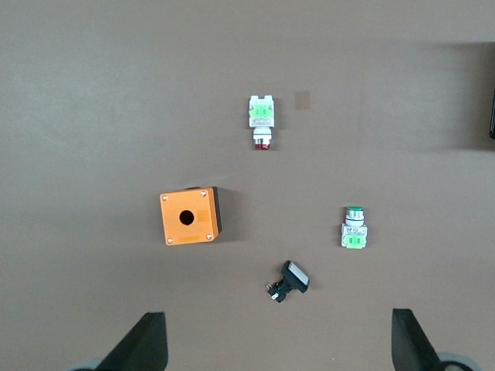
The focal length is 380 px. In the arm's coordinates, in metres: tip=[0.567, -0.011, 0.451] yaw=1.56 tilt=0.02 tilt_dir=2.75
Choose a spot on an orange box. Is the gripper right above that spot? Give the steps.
Orange box: pixel (189, 210)
Where the gripper would land: (297, 194)
Offset right in the picture ≈ -0.158 m
Offset up in the picture ≈ -0.014 m
Picture right, in the arm's axes = (cos(yaw), sin(yaw)) = (cos(1.56), sin(1.56)) = (0.011, 1.000)
Picture up, in the arm's axes = (-sin(yaw), cos(yaw)) = (-1.000, 0.011)
Move = offset right × picture right + offset up × picture up = -0.158 × (0.011, 1.000) + (-0.014) × (-1.000, 0.011) = (0.012, -0.158) m
New position = tip + move = (0.567, -0.011) + (0.012, -0.158) = (0.579, -0.169) m
Distance to move = √(0.012² + (-0.158)²) = 0.158 m
Lined up (within 0.02 m)? 0.158 ≥ 0.02, so no
